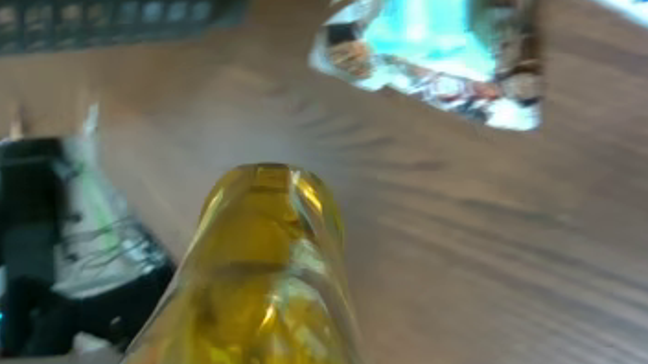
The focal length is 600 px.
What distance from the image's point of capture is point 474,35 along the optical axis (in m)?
0.29

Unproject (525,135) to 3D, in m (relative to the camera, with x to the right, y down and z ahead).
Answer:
(0.109, -0.025, 0.342)

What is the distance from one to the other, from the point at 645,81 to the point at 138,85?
23.28 inches

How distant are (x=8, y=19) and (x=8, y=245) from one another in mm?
3716

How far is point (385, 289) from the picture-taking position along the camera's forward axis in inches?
17.14

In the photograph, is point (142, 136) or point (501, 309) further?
point (142, 136)

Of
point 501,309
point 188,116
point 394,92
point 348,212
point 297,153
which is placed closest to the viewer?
point 501,309

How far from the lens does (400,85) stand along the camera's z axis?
1.227ft

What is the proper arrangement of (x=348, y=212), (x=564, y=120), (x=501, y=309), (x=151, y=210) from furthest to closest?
(x=151, y=210), (x=348, y=212), (x=501, y=309), (x=564, y=120)

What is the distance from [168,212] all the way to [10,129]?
34.6 cm

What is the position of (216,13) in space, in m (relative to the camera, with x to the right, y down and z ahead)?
(-0.094, -0.146, 0.517)

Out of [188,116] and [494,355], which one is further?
[188,116]

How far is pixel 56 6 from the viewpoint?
0.42 meters

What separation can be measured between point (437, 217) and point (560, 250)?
83 mm

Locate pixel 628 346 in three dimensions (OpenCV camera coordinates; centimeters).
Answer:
(14.9, 8.2, 30.9)

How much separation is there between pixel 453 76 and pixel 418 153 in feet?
0.23

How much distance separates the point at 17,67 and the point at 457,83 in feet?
2.34

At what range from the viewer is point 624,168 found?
0.30 metres

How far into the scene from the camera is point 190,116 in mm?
640

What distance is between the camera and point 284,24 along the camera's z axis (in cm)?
49.7

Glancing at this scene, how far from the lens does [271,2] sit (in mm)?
508

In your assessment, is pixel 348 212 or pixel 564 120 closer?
pixel 564 120

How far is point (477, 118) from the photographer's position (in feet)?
1.15
